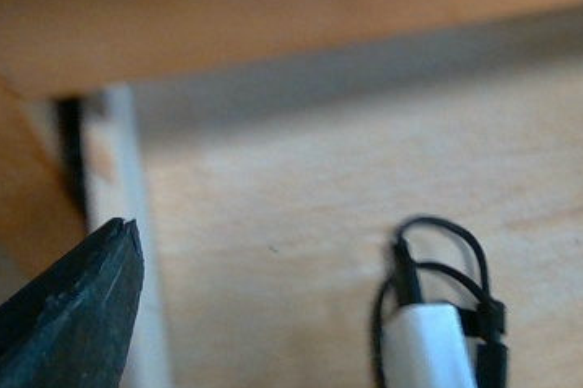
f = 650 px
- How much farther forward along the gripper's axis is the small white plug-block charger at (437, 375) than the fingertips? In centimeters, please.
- About 8.0 centimeters, forward only.
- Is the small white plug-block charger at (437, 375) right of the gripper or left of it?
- Confirmed: right.
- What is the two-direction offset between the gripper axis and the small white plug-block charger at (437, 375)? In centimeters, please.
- It's 2.9 centimeters right and 13.5 centimeters down in the gripper's frame.
